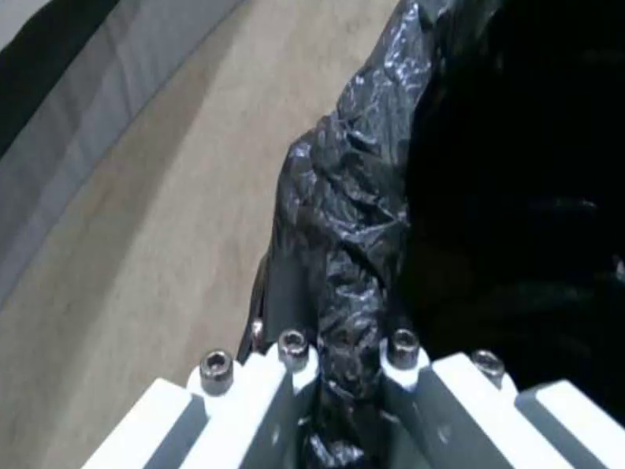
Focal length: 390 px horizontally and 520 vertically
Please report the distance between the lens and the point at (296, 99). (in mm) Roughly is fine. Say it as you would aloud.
seven hundred twenty-four millimetres

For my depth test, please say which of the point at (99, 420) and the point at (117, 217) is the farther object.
the point at (117, 217)

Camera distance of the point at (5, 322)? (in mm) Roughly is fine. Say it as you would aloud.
four hundred eighty-six millimetres

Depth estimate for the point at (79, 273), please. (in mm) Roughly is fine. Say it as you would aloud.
five hundred thirty-four millimetres

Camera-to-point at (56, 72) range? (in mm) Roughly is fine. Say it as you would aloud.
four hundred seventy millimetres

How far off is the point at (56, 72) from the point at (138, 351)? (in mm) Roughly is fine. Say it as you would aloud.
two hundred eighty-eight millimetres

